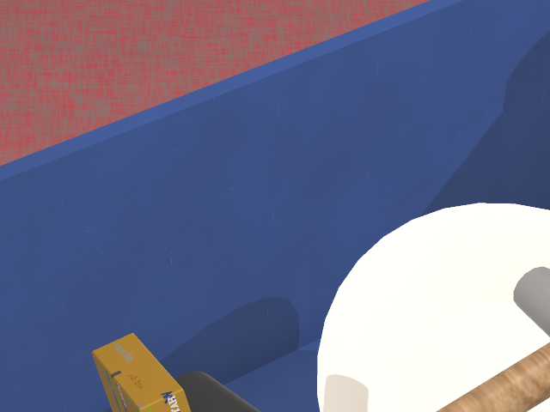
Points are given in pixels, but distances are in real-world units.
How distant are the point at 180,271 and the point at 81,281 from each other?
0.238 ft

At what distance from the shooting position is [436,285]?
4.045 ft

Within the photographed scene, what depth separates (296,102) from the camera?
3.946ft

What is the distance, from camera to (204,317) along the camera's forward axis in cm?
124.8

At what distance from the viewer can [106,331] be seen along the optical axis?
3.931ft

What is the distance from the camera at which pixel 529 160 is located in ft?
4.535

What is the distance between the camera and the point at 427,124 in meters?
1.292

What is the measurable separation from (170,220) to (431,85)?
0.195 meters

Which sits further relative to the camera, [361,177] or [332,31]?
[332,31]

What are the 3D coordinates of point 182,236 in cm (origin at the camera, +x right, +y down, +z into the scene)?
(-5.2, 1.7, 119.8)

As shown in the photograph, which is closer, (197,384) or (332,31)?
(197,384)

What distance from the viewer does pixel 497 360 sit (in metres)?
1.226

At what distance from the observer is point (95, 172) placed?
3.696ft

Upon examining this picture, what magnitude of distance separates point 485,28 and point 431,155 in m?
0.088

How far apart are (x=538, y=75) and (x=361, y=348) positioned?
0.822ft

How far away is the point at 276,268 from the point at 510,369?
0.219 meters

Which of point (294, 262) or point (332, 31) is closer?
point (294, 262)

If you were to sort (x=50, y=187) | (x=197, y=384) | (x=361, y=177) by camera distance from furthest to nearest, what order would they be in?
(x=361, y=177) → (x=197, y=384) → (x=50, y=187)

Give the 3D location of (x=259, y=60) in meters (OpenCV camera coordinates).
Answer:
(-0.021, -0.192, 2.777)

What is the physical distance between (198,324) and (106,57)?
1551 millimetres

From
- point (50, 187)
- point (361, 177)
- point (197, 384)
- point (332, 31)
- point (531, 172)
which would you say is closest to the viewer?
point (50, 187)

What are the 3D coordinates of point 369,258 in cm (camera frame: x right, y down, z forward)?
(5.5, 3.0, 121.3)

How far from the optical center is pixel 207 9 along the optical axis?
287.6 cm
